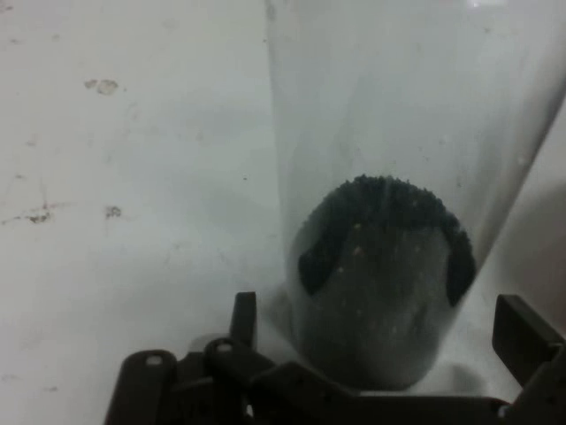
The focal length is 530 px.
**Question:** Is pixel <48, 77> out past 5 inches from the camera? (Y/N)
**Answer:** Y.

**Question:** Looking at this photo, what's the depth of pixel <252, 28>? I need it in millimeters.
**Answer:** 346 millimeters.

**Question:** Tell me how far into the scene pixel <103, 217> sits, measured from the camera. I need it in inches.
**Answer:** 10.2 inches.

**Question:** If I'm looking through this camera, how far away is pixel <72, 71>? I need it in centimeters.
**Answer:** 32.5 centimeters.

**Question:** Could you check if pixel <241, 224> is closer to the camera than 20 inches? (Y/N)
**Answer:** Y.

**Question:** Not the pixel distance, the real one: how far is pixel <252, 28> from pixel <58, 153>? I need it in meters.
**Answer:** 0.145 meters.

